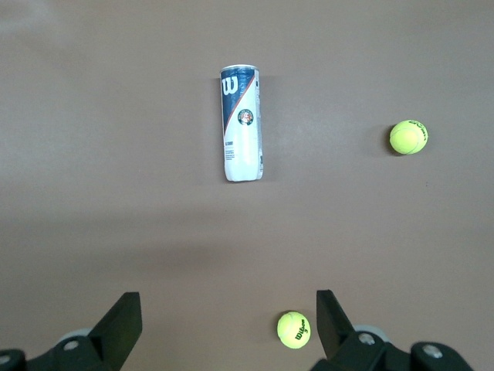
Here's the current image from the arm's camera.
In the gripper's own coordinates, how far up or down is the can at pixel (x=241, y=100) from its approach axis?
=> Up by 6.7 in.
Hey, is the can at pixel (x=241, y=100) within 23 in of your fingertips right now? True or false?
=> True.
